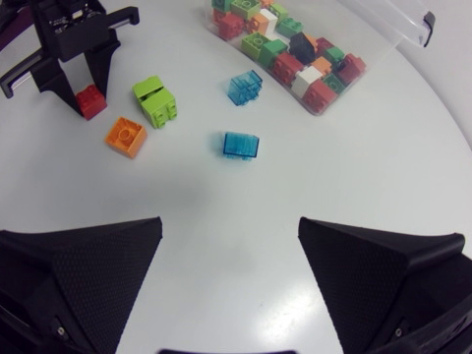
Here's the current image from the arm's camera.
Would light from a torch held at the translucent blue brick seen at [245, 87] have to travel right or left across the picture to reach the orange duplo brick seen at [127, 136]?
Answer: Left.
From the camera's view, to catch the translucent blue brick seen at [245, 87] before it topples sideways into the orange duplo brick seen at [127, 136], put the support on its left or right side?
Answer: Left.
